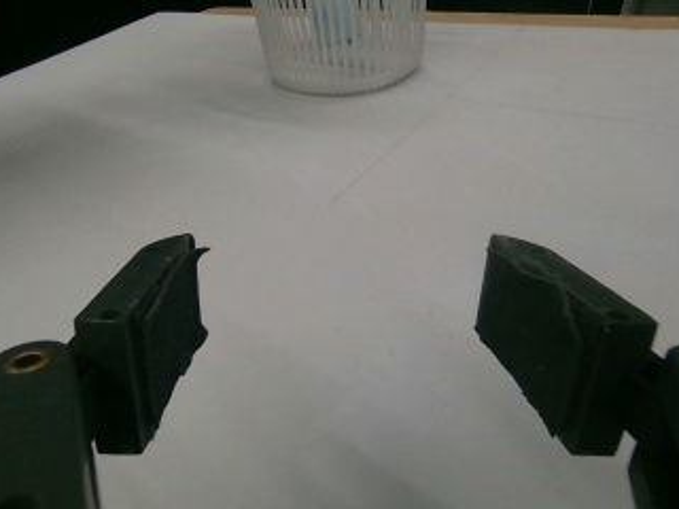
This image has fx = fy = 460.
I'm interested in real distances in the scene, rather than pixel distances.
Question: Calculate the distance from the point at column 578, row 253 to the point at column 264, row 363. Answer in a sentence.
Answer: That's roughly 13.1 centimetres.

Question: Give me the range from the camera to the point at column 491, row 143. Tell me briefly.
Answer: Looks like 26.1 centimetres.

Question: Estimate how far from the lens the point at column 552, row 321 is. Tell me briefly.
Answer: Roughly 8.0 centimetres from the viewpoint.

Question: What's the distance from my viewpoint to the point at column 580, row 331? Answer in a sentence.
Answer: I'd estimate 7.4 centimetres.

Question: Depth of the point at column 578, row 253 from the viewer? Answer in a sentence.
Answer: It's 19.1 centimetres away.

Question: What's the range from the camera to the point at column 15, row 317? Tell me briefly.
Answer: Looks like 19.7 centimetres.

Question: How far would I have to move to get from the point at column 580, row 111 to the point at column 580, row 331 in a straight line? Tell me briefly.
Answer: Best guess: 24.6 centimetres.

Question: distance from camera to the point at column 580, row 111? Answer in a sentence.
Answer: That's 27.7 centimetres.

